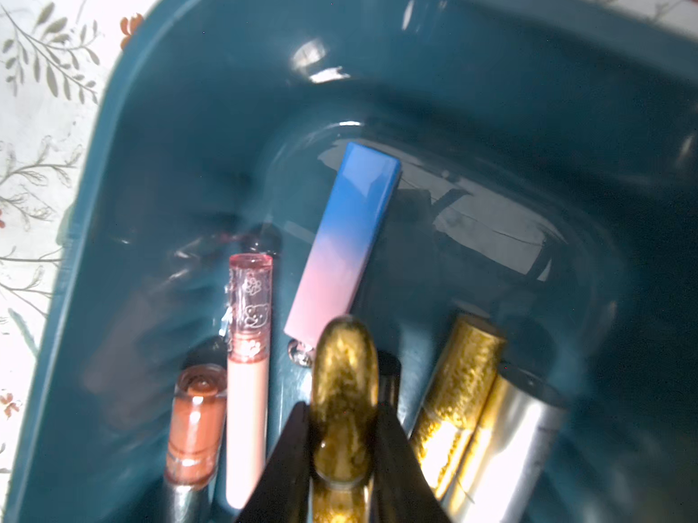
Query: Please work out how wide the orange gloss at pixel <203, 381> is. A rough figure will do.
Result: around 21 millimeters
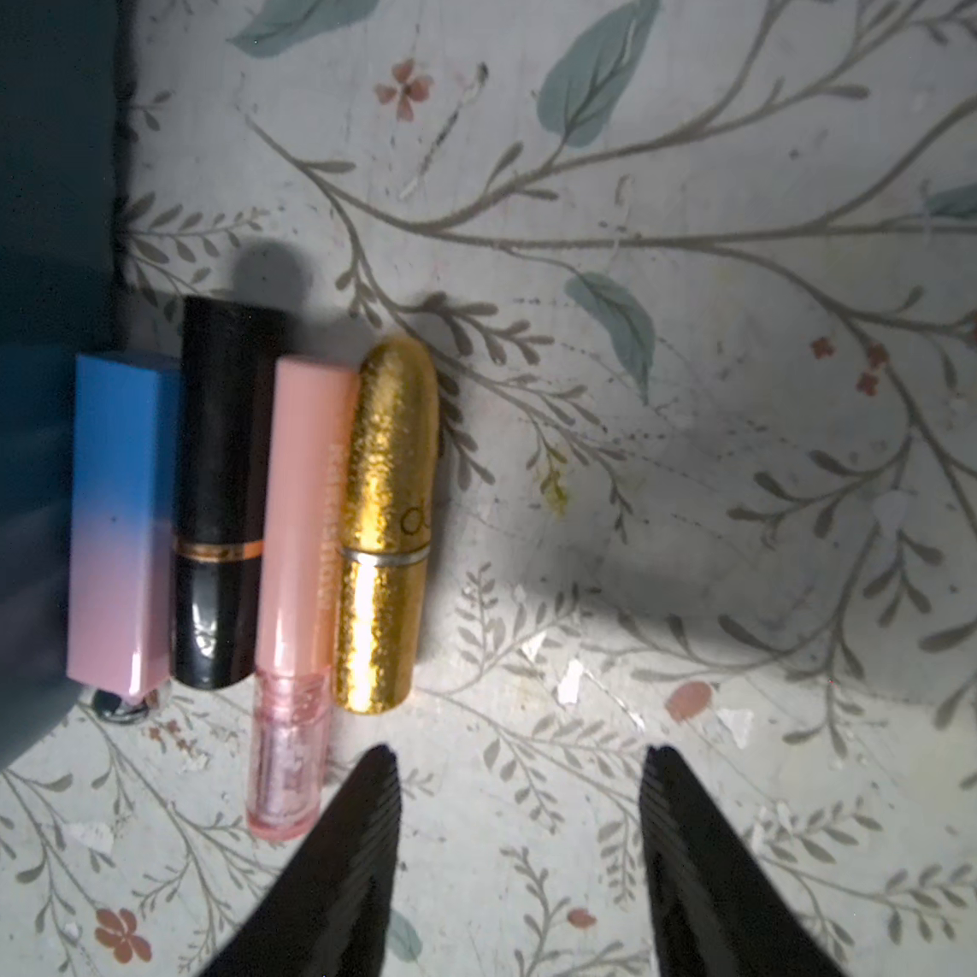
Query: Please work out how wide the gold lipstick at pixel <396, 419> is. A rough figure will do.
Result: around 18 millimeters
